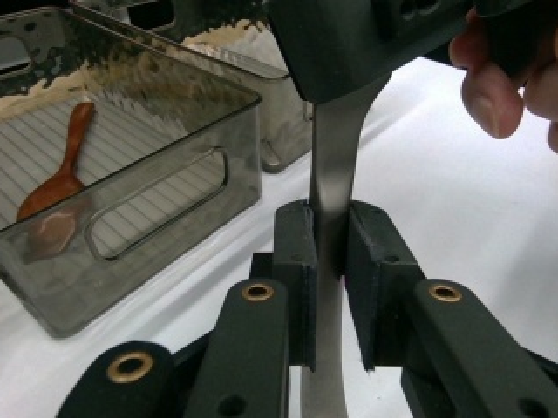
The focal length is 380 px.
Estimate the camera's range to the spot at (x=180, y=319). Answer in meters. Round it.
0.20 meters.

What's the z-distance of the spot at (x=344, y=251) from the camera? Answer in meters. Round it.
0.10 meters.

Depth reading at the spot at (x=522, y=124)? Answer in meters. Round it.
0.35 meters.

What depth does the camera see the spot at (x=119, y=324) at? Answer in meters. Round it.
0.20 meters.

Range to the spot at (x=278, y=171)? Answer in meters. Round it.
0.29 meters.

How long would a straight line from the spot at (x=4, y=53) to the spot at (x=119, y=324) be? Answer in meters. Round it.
0.28 meters.

